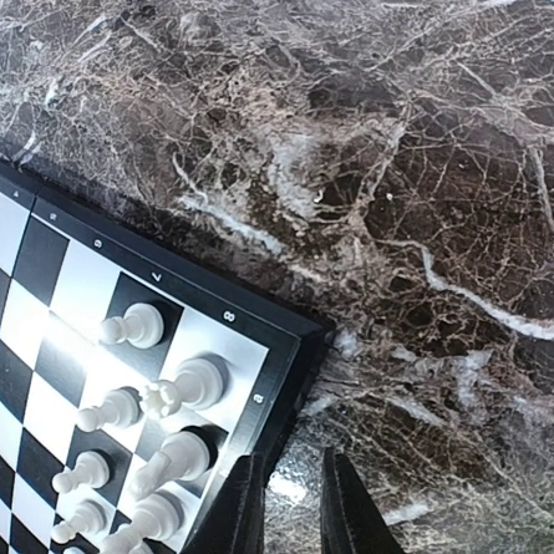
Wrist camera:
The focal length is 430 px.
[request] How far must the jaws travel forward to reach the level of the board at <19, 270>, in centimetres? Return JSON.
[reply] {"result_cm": 8.8}
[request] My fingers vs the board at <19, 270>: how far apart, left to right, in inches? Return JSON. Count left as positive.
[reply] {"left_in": 5.0}
